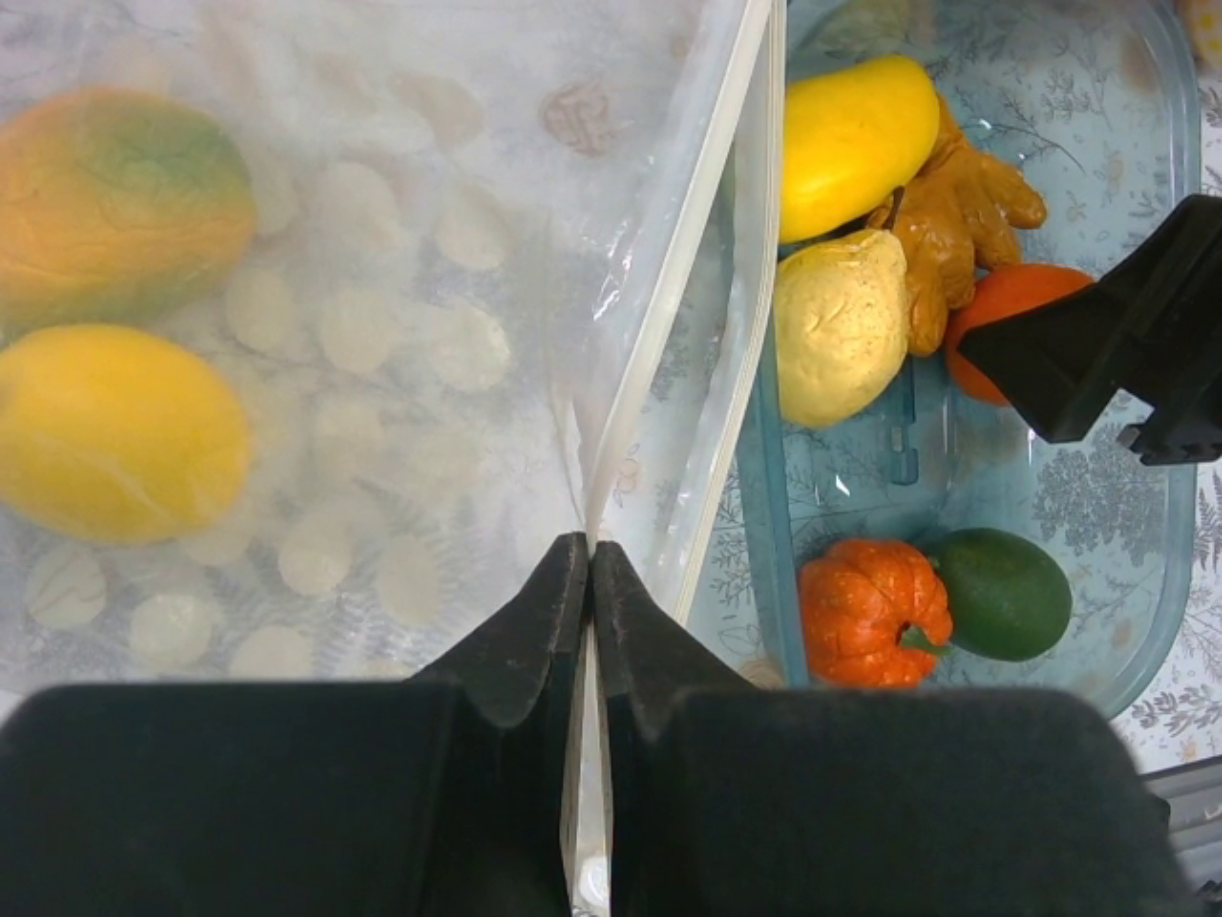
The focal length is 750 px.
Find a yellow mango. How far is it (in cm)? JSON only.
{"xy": [860, 123], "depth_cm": 30.6}
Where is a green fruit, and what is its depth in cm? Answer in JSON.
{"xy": [1007, 591], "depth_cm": 37.1}
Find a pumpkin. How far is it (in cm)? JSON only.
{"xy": [875, 619], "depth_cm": 35.0}
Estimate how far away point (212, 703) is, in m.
0.033
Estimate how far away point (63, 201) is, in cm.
22.1
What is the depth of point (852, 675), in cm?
35.4
